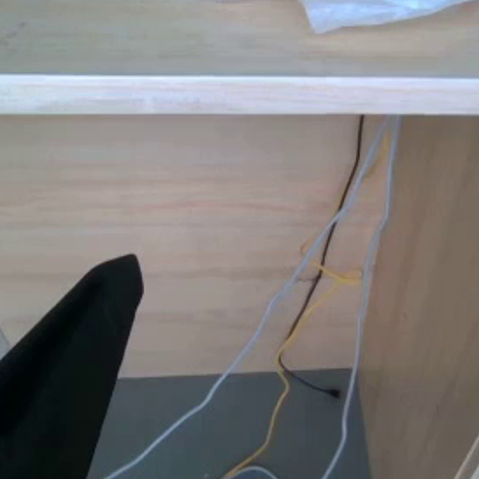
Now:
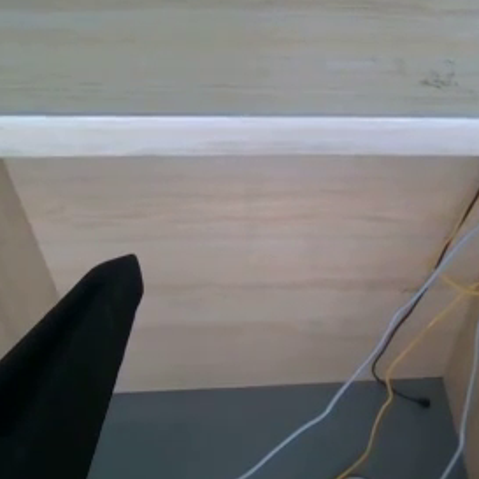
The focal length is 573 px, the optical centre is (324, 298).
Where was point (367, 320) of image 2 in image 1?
[266, 309]
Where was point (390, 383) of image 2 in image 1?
[296, 374]
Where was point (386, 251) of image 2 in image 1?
[271, 239]
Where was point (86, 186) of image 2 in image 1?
out of view
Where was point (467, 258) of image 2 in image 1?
[353, 246]
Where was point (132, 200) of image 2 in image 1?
[3, 187]
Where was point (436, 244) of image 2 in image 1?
[320, 232]
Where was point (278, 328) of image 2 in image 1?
[177, 317]
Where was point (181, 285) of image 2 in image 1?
[70, 272]
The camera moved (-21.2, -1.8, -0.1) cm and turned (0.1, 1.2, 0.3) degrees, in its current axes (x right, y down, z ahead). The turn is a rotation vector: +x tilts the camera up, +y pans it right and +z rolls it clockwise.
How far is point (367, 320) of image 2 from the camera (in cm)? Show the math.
In image 1: (266, 309)
Lens distortion: small
Corrected for the turn = (266, 309) rotated by (-0.1, -1.2, -0.3) degrees = (254, 310)
Parallax in x = 254 − 367 = -113 px
Pixels from centre = 254 − 324 = -70 px
Depth = (focal length × move right − pixels from centre × move ahead) / parallax = (573 × (-21.2) − (-70) × (-0.1)) / (-113) = (-12147.6 − 7) / (-113) = -12154.6 / (-113) = 107.6 cm
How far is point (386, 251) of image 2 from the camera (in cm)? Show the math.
In image 1: (271, 239)
Lens distortion: small
Corrected for the turn = (271, 239) rotated by (-0.1, -1.2, -0.3) degrees = (259, 240)
Parallax in x = 259 − 386 = -127 px
Pixels from centre = 259 − 324 = -65 px
Depth = (focal length × move right − pixels from centre × move ahead) / parallax = (573 × (-21.2) − (-65) × (-0.1)) / (-127) = (-12147.6 − 6.5) / (-127) = -12154.1 / (-127) = 95.7 cm
